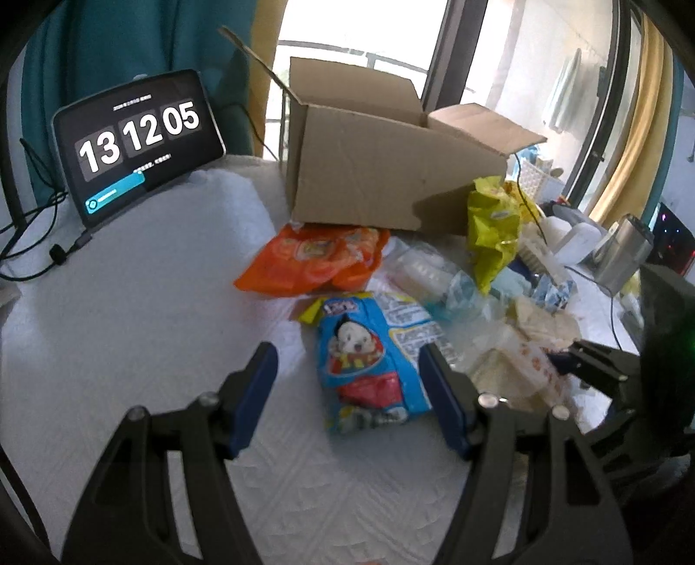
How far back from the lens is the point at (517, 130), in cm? The point at (517, 130) sits about 31.1 cm away.
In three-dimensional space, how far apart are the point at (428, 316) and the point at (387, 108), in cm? They're about 40.7 cm apart.
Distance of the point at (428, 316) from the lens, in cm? Depth: 18.8 cm.
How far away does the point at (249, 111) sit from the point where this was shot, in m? Around 0.383 m.
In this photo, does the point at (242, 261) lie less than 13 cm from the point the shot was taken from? No
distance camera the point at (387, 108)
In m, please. Somewhere near 0.411 m.
